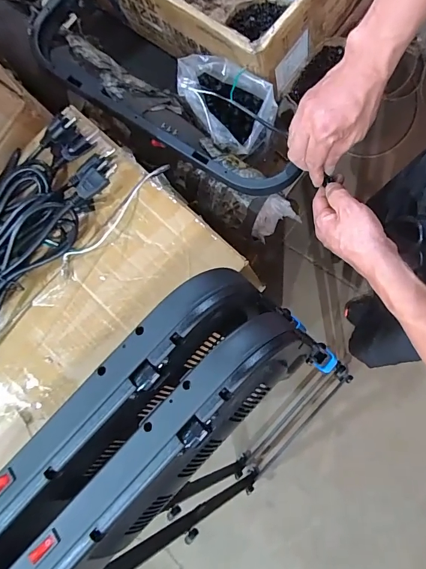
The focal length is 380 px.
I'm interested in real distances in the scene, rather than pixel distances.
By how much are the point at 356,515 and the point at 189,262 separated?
127.5 centimetres

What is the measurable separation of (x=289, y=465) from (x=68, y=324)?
43.69 inches

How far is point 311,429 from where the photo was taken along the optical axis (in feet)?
4.280

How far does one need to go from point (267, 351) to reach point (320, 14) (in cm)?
64.1

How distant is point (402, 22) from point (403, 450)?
1.481 m

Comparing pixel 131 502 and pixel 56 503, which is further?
pixel 56 503

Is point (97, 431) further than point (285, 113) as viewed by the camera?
No

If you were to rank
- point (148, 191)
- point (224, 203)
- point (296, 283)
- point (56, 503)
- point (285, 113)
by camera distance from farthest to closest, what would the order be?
1. point (296, 283)
2. point (285, 113)
3. point (224, 203)
4. point (148, 191)
5. point (56, 503)

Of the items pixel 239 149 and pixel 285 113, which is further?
pixel 285 113

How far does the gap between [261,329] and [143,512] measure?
200 millimetres

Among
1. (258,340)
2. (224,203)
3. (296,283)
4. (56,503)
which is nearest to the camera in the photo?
(258,340)

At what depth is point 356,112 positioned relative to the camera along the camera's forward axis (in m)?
0.391

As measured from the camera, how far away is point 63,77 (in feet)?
1.984

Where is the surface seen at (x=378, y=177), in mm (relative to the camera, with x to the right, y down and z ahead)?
(663, -422, 1356)

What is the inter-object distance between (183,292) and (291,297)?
1.026m

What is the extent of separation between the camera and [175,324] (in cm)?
36.8

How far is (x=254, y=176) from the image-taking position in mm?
559

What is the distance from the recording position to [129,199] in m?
0.506

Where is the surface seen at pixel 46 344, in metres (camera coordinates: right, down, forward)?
(-0.194, 0.070, 0.519)

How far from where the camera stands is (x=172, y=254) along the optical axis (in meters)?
0.489

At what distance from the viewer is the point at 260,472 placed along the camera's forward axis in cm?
128.9

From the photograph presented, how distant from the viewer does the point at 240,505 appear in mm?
1269

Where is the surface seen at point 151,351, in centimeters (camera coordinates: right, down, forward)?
(-4.9, 5.9, 36.9)
